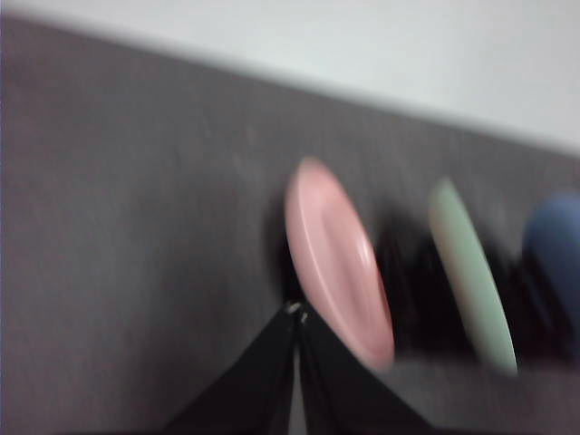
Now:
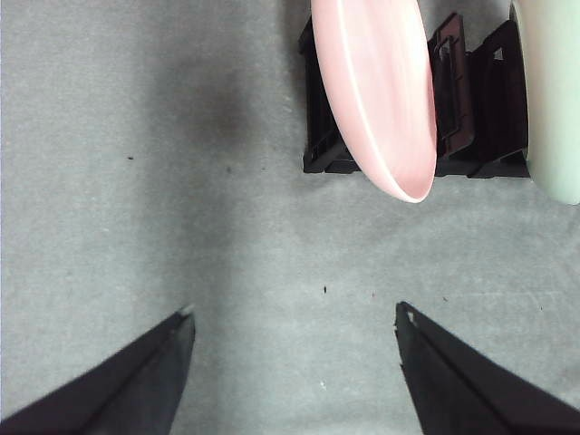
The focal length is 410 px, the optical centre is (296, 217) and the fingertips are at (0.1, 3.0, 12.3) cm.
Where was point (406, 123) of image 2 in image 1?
[364, 307]
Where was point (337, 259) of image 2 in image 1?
out of view
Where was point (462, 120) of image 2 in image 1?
[408, 307]
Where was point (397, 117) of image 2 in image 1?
[356, 302]
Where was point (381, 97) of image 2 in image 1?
[341, 286]
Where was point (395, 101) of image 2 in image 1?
[353, 291]
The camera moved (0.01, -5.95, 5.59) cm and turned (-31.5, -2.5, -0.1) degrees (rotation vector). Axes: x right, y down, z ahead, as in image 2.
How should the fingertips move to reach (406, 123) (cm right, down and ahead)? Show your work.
Same point in image 1: (364, 307)
Lens distortion: small
With the camera's turn undone = (364, 307) rotated by (31.5, 2.5, 0.1) degrees = (386, 75)
Parallax in y = 75 - 123 = -48 px
Pixels from centre = 75 - 217 = -142 px
Depth = (focal length * move down - pixels from centre * move ahead) / parallax = (410 * (-5.95) - (-142) * 5.59) / (-48) = (-2439.5 - (-793.78)) / (-48) = -1645.72 / (-48) = 34.3 cm
Right of the camera = (x - centre x) * depth / focal length = (406 - 296) * 34.3 / 410 = 9.2 cm
Down from the camera = (y - centre y) * depth / focal length = (123 - 217) * 34.3 / 410 = -7.9 cm
From the fingertips = (right, down, depth) - fingertips = (9.2, -7.9, 34.3) - (0.1, 3.0, 12.3) = (9.1, -10.9, 22.0) cm
Between the fingers? no
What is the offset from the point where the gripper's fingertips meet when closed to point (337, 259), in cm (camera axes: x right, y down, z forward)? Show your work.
Same point in image 1: out of view, so can't triangulate
Depth by eye ≈ 34.3 cm
Right of the camera = (x - centre x) * depth / focal length = (337 - 296) * 34.3 / 410 = 3.4 cm
Down from the camera = (y - centre y) * depth / focal length = (259 - 217) * 34.3 / 410 = 3.5 cm
From the fingertips = (right, down, depth) - fingertips = (3.4, 3.5, 34.3) - (0.1, 3.0, 12.3) = (3.3, 0.5, 22.0) cm
Between the fingers? no
